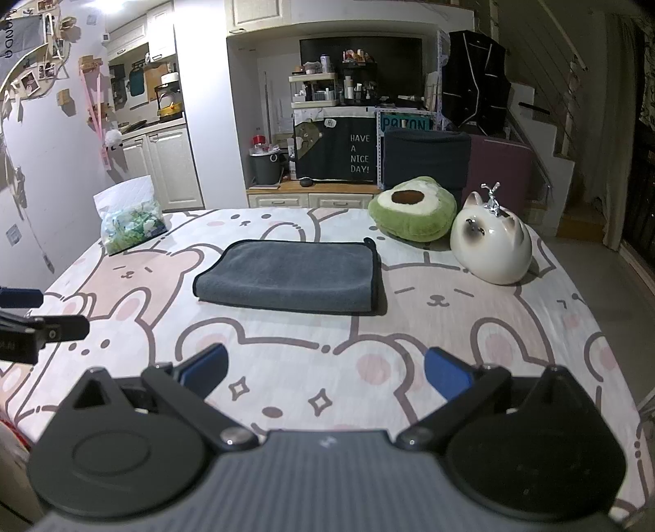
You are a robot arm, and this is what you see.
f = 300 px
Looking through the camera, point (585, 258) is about 1.76 metres away.
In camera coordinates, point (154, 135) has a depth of 2.06 metres.
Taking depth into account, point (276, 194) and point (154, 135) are 1.22 metres apart.
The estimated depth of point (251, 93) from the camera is 2.05 metres.
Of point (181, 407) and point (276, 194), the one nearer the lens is point (181, 407).
